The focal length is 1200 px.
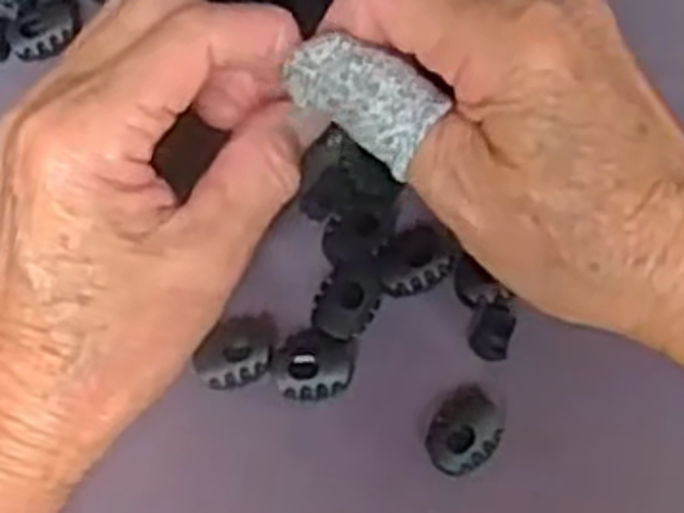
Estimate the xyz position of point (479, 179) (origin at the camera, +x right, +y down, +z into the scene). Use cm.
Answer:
(3.3, -1.8, 28.7)

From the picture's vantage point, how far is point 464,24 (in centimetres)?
28.8

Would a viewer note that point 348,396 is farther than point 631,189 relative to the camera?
Yes

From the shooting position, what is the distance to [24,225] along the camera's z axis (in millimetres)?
287

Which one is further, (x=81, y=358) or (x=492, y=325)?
(x=492, y=325)

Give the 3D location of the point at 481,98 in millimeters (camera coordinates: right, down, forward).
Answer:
(33, -38, 286)

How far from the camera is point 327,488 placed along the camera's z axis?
12.97 inches

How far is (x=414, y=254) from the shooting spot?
13.59 inches

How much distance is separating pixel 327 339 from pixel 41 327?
0.274ft

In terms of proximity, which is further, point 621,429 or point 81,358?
point 621,429

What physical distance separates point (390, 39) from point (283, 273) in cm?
8.1

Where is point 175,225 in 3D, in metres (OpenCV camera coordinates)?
(-0.041, -0.008, 0.298)

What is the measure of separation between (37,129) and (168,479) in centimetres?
10.4

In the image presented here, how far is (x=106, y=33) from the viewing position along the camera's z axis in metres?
0.304

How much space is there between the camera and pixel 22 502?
0.297m

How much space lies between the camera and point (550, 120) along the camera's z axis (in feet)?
0.913

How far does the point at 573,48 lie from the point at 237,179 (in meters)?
0.090

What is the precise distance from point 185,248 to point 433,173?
0.209 ft

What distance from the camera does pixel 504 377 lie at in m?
0.330

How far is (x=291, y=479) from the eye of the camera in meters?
0.331

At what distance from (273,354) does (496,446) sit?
67 mm
